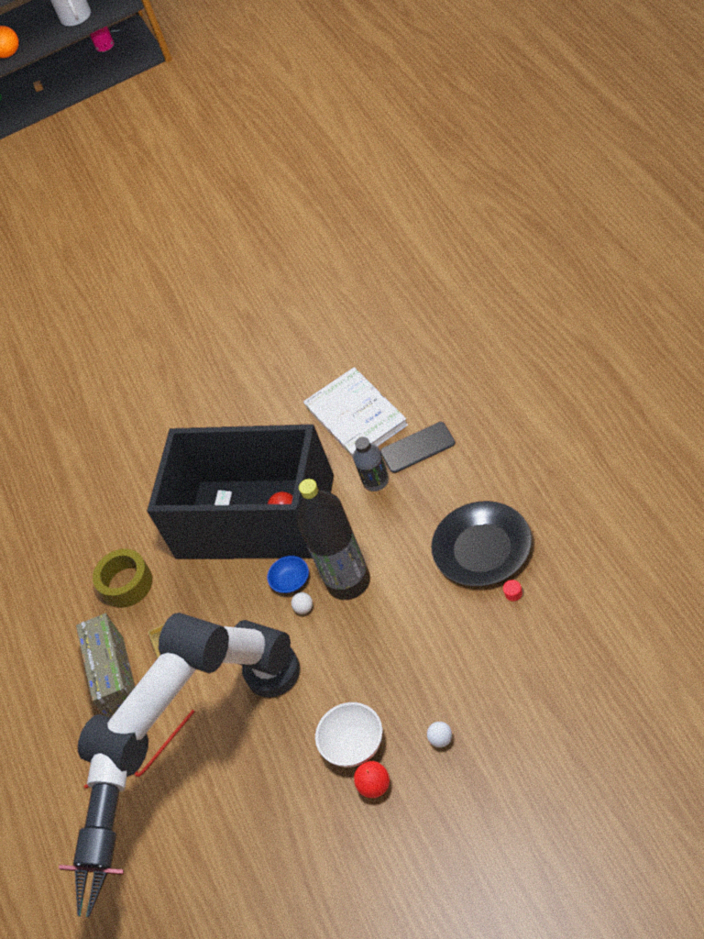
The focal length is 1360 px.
[request] What distance is there between the bottle @ (369,465) and the bowl @ (288,574)? (Unit: m)
[reply] 0.26 m
[request] Could you estimate how far the bowl @ (288,574) is from the camera? (Unit: m)
[reply] 2.63 m
[request] Ranking the bottle @ (369,465) and pixel (657,927) by distance from the camera, which comes out farther?
[reply] The bottle @ (369,465)
[request] How far is the ball @ (439,734) from me, looking through this camera? (Unit: m)
[reply] 2.31 m
[request] Camera distance of pixel (264,437)? (Unit: m)
[reply] 2.66 m
[request] Hey, which is nearer the camera, pixel (115,399) or pixel (46,85)?
[reply] Pixel (115,399)
[request] Roughly how far is the ball @ (439,734) from pixel (364,568) in the actual scene? (Unit: m)
[reply] 0.37 m
[request] What is the direct line distance between pixel (657,927) and pixel (264,437)? (Unit: m)
[reply] 1.15 m
